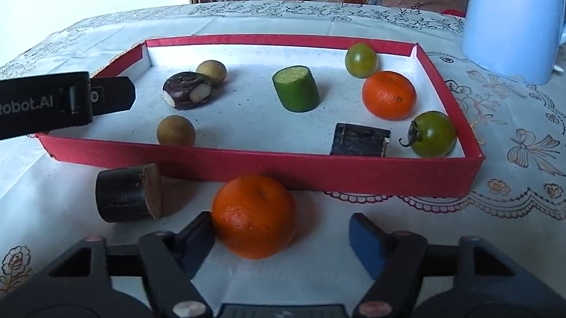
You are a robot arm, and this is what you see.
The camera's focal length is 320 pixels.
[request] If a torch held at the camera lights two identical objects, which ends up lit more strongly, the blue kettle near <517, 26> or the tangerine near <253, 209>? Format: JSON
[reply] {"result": "the tangerine"}
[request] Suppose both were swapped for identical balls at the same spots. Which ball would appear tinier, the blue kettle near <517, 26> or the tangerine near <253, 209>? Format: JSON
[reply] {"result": "the blue kettle"}
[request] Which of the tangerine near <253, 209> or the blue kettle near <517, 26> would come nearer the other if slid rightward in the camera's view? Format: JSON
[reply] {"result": "the tangerine"}
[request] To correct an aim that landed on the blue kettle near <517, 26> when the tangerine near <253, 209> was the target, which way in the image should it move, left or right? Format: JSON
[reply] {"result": "left"}
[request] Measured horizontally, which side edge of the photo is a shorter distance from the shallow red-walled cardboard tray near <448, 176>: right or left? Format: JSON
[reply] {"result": "right"}
